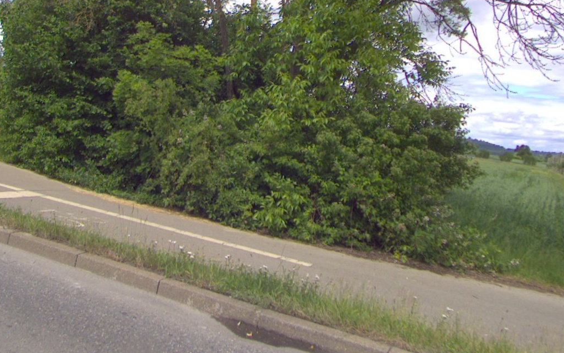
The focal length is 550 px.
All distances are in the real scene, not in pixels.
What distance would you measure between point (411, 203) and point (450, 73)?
9.22 ft

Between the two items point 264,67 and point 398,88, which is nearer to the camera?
point 398,88

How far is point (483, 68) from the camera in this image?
10.1 metres

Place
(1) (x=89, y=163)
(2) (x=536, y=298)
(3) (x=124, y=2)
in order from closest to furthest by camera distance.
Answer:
(2) (x=536, y=298) → (1) (x=89, y=163) → (3) (x=124, y=2)

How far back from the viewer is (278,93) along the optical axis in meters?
11.7

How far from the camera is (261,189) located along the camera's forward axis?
36.2 ft

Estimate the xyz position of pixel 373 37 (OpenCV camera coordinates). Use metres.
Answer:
(2.00, -3.00, 12.55)

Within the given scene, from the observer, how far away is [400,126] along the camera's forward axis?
416 inches

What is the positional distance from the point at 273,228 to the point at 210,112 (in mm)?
2660

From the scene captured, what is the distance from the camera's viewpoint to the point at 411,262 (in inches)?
401

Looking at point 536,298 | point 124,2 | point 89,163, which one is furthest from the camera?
point 124,2

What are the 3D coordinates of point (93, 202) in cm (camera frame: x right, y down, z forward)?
(-362, 50, 1013)

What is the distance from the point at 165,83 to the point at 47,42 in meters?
4.86

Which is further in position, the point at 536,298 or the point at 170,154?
the point at 170,154

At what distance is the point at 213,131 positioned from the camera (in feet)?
35.5

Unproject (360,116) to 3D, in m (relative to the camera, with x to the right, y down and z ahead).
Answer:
(1.42, -1.09, 10.56)

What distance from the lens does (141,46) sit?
1159 centimetres

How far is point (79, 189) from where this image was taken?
1164cm

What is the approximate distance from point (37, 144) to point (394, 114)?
8.31m

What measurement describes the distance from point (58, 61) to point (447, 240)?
9332 mm

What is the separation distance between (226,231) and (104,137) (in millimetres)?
4862

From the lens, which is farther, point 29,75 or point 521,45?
point 29,75

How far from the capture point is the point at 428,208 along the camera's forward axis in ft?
36.0
